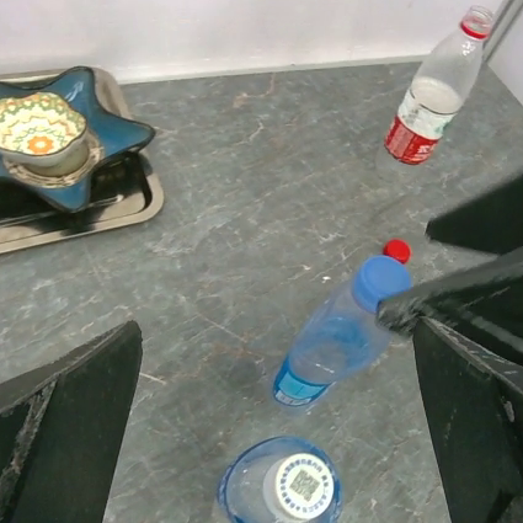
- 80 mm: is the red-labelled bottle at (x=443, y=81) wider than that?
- no
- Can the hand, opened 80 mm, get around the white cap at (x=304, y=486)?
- yes
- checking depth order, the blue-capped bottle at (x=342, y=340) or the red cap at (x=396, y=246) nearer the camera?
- the blue-capped bottle
